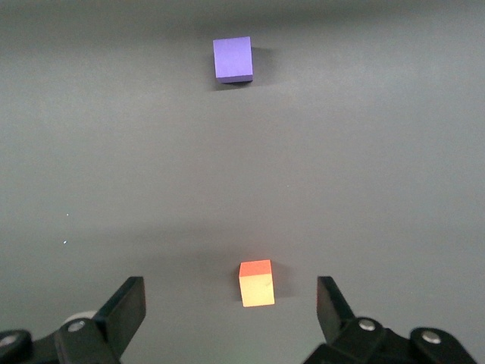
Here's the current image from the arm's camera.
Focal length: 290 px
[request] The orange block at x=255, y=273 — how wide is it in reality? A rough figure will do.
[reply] 6cm
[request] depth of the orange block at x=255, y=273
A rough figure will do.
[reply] 55cm
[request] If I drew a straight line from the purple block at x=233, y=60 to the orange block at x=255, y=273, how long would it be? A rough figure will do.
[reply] 38cm
